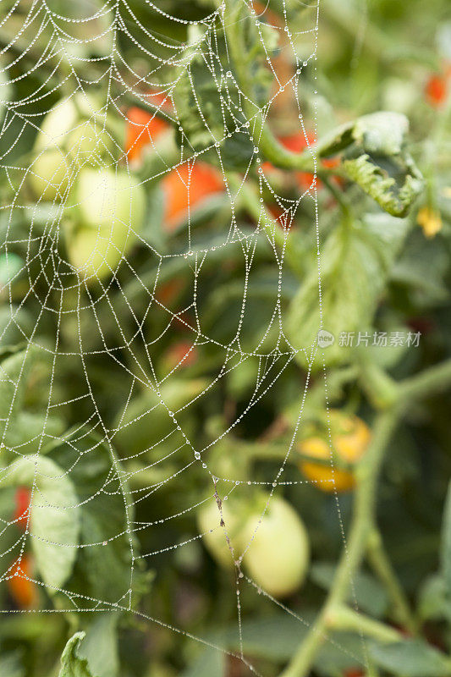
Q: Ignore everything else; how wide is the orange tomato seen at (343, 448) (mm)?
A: Around 30 mm, I'd say.
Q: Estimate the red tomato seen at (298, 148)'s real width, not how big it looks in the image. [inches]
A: I'd say 1.4 in.
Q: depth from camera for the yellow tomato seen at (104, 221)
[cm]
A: Depth: 55.3 cm.
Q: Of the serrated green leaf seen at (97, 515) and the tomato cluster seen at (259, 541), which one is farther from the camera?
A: It's the tomato cluster.
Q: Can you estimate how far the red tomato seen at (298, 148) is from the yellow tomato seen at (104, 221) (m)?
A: Best guess: 0.168 m.
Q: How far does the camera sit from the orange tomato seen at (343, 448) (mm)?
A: Approximately 629 mm.
